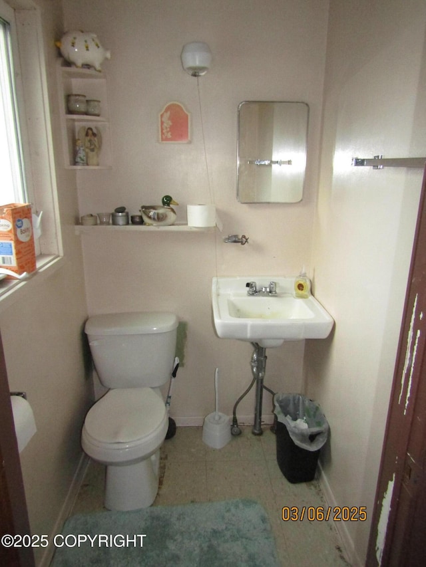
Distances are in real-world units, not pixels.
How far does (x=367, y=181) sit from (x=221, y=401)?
4.92ft

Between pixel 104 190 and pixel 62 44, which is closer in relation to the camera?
pixel 62 44

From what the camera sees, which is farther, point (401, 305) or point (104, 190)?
point (104, 190)

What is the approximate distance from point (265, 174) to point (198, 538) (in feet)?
5.58

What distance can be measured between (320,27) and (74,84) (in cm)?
119

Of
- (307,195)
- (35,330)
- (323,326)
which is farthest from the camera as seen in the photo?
(307,195)

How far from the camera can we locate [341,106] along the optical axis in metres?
1.60

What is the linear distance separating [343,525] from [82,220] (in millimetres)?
1821

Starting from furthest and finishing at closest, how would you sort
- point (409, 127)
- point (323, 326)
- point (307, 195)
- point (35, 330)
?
point (307, 195) > point (323, 326) > point (35, 330) > point (409, 127)

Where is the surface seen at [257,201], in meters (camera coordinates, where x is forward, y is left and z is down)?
(1.94, -0.23, -0.43)

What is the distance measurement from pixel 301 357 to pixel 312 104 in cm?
137

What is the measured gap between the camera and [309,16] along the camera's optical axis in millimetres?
1746

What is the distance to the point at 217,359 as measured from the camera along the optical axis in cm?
219

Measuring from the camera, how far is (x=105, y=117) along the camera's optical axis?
180cm

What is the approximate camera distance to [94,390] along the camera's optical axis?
217 centimetres

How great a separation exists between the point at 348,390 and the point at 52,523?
1.32 meters

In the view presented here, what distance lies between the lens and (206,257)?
2021mm

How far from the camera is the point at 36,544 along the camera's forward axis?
4.52 ft

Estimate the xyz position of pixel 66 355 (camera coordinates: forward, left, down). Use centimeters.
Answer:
(173, 68, 34)

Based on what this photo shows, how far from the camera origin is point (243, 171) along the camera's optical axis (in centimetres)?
191

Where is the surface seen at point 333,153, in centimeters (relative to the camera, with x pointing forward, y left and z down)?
(170, -55, -59)

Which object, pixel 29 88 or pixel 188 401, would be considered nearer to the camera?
pixel 29 88

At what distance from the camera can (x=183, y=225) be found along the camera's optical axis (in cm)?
187
